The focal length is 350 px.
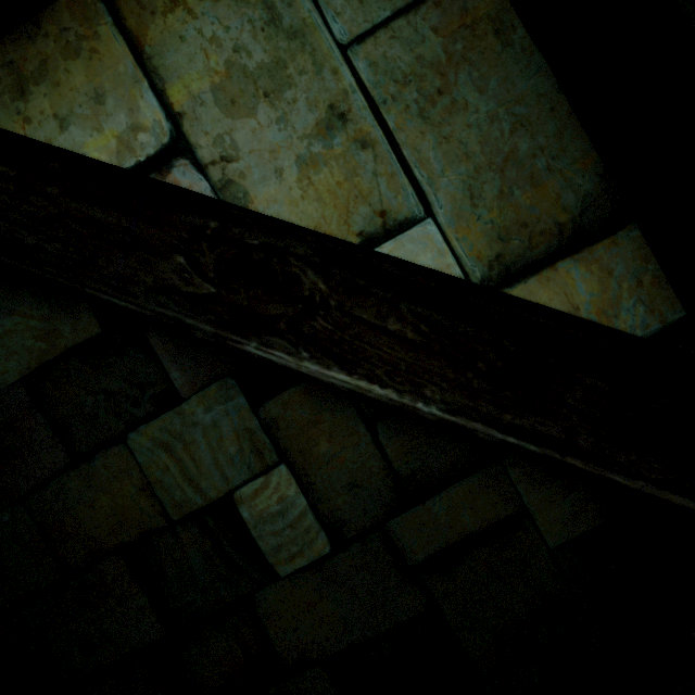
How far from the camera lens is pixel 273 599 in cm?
150

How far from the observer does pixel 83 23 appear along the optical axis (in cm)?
81

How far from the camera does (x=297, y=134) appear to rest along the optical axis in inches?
31.5

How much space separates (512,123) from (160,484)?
1.75m

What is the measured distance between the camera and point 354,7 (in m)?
0.78

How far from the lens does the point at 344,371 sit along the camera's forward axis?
0.86 m

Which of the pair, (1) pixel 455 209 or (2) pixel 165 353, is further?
(2) pixel 165 353

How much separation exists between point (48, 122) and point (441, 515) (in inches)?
69.8

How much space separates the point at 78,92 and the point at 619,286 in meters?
1.33

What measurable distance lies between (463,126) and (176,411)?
56.3 inches

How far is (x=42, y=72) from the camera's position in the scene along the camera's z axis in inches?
32.4

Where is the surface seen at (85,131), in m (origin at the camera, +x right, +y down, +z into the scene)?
(-0.62, -0.51, 0.82)

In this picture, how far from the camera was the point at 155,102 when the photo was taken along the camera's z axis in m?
0.81

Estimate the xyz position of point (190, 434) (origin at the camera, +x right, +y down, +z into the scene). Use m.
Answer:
(-0.67, 0.37, 1.48)

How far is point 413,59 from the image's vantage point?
2.56 feet

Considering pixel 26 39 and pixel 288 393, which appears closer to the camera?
pixel 26 39

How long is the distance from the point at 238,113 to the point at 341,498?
137cm

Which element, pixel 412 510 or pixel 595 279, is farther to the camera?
pixel 412 510

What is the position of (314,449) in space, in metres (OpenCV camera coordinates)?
(-0.14, 0.43, 1.46)

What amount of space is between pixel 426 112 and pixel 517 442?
2.62 feet

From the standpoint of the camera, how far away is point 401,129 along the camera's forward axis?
79 centimetres
